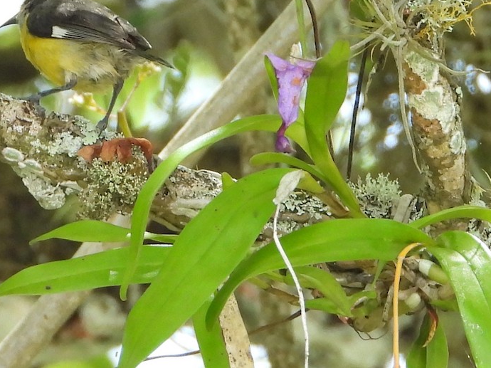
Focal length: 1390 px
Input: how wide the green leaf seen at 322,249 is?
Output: about 2.1 centimeters
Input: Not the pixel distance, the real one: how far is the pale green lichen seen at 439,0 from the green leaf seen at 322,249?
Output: about 16.3 centimeters
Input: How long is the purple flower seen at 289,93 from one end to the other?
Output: about 5.3 centimeters
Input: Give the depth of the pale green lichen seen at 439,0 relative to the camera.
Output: about 80.5 centimeters
